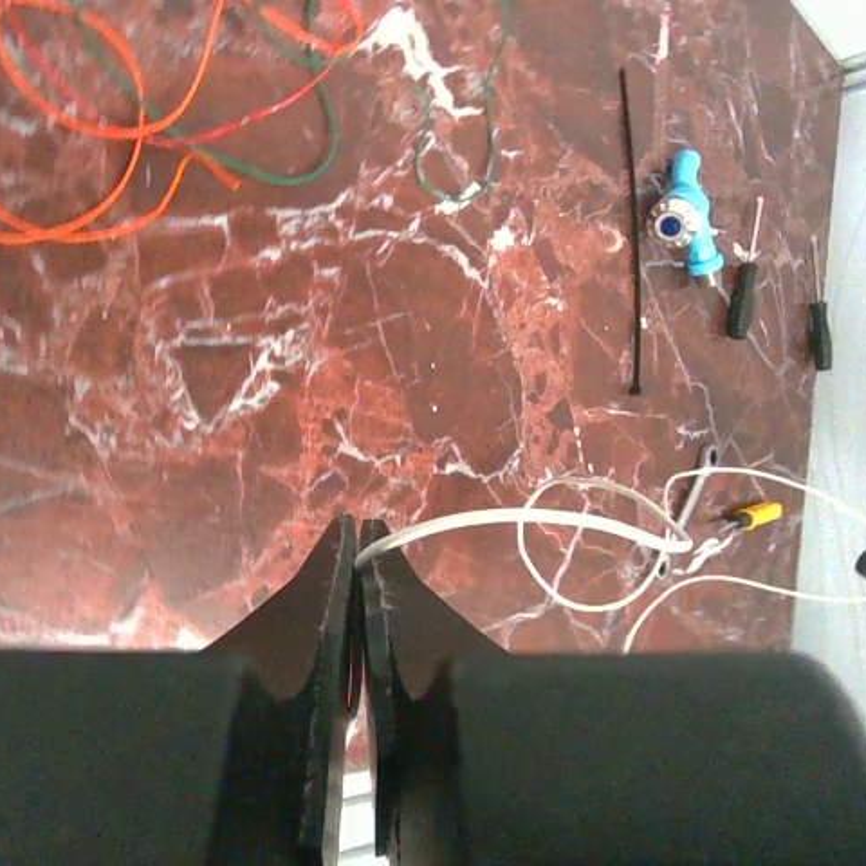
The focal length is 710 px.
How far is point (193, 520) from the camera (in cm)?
32.5
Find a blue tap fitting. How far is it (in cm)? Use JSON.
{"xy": [679, 217], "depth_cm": 52.0}
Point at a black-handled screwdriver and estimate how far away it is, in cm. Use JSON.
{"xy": [740, 314], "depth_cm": 62.9}
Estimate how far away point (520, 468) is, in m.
0.466
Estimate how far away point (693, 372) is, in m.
0.602
